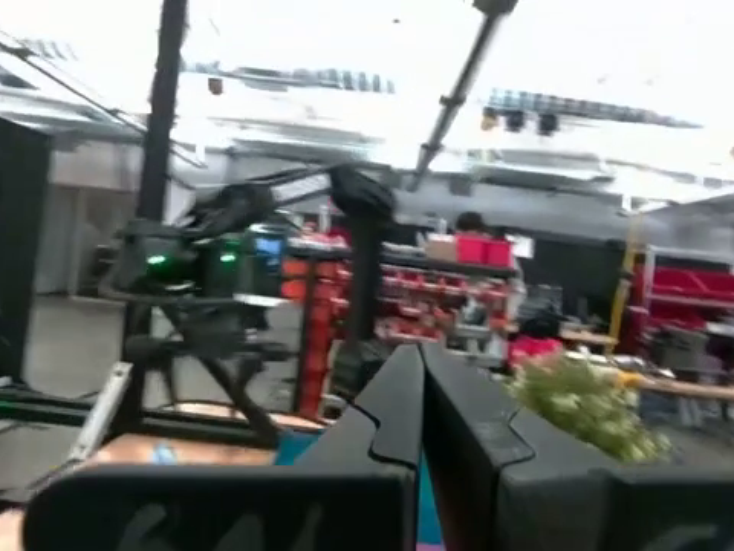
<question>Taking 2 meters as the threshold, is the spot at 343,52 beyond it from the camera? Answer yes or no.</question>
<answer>yes</answer>
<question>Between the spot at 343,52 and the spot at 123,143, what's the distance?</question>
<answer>2.32 meters</answer>
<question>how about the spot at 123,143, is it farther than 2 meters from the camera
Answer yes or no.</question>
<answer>yes</answer>
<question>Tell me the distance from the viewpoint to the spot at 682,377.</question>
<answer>2.44 meters</answer>
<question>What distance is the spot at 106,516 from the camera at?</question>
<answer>0.04 meters</answer>
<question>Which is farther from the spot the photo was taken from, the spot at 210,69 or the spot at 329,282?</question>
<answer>the spot at 210,69</answer>
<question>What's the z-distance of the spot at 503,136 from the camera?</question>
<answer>4.29 meters</answer>
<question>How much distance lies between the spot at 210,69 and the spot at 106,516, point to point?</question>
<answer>4.15 meters</answer>
